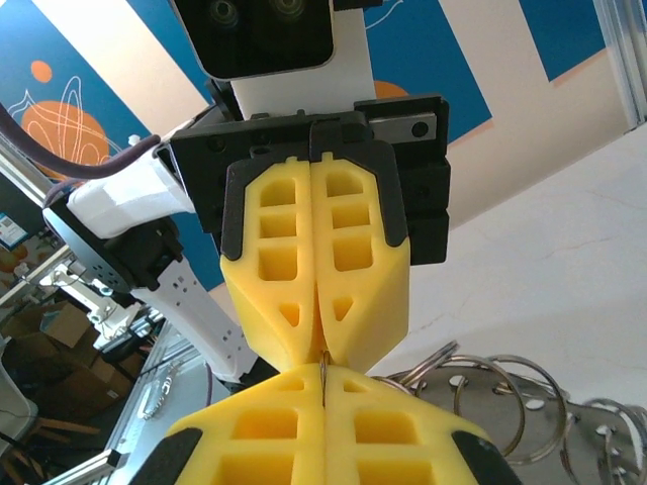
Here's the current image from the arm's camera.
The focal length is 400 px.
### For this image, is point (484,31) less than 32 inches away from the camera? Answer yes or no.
yes

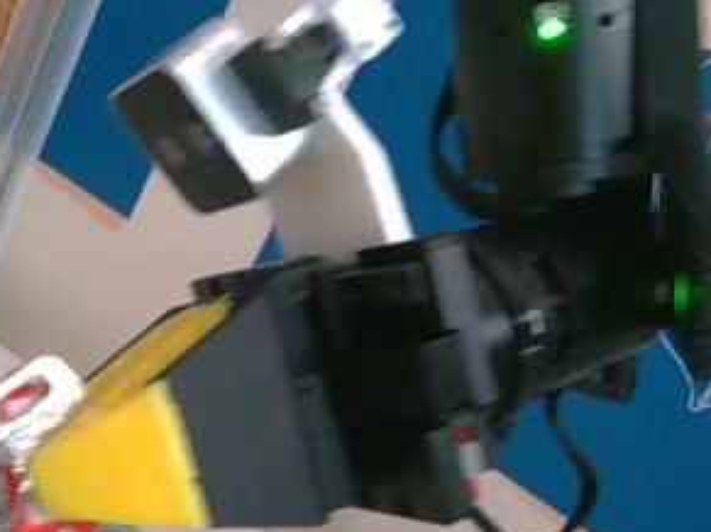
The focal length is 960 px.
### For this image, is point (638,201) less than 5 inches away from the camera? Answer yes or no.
no

